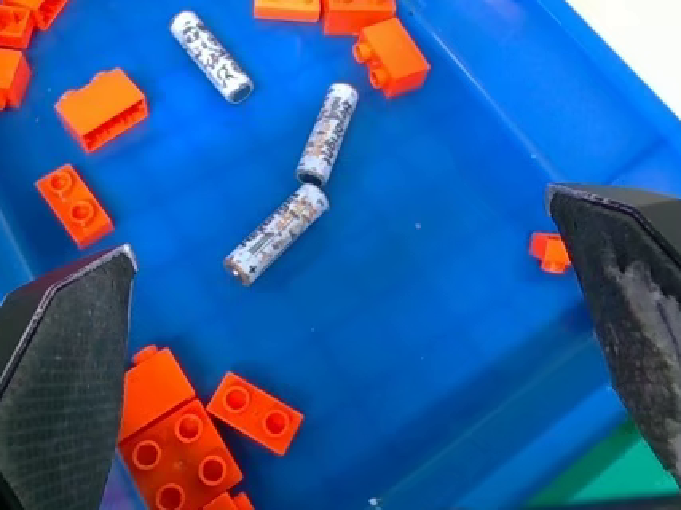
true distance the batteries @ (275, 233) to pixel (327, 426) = 6.9 cm.
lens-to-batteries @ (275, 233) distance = 22.8 cm.
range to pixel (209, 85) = 25.6 cm.
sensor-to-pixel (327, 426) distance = 21.8 cm.
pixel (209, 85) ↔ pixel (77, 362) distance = 19.8 cm.
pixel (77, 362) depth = 7.8 cm.
